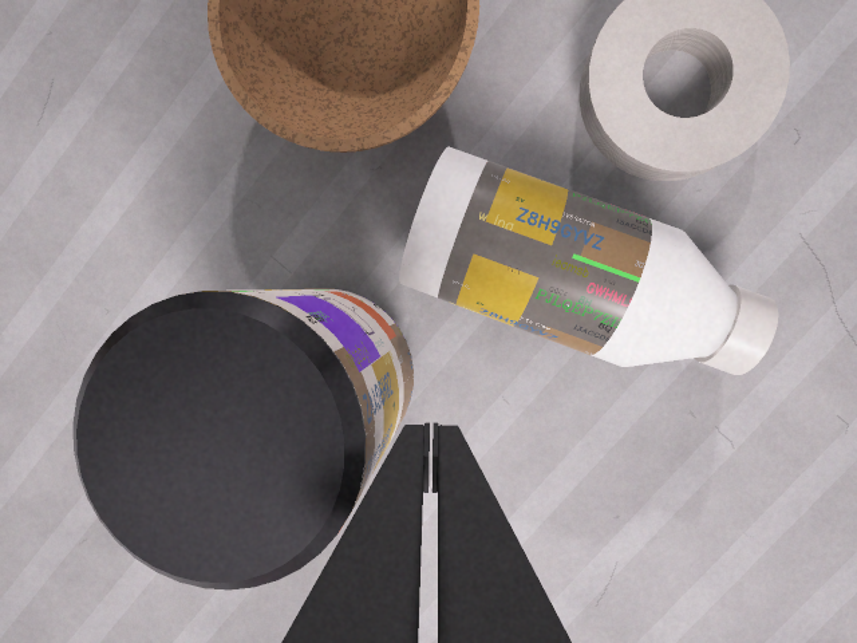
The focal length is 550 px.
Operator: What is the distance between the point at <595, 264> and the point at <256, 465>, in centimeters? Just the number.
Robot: 11.6
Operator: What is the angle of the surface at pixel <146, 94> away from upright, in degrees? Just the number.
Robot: 90
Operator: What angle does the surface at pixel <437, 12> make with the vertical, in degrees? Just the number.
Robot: 42
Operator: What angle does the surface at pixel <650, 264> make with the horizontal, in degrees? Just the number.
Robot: 19
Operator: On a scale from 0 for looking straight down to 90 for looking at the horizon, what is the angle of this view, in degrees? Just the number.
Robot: 6
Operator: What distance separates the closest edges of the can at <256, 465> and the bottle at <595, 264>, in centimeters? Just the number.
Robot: 1.5
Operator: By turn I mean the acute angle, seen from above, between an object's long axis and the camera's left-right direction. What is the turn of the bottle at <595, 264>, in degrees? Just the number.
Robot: 20
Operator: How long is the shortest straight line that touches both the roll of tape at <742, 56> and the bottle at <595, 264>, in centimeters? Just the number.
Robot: 2.1
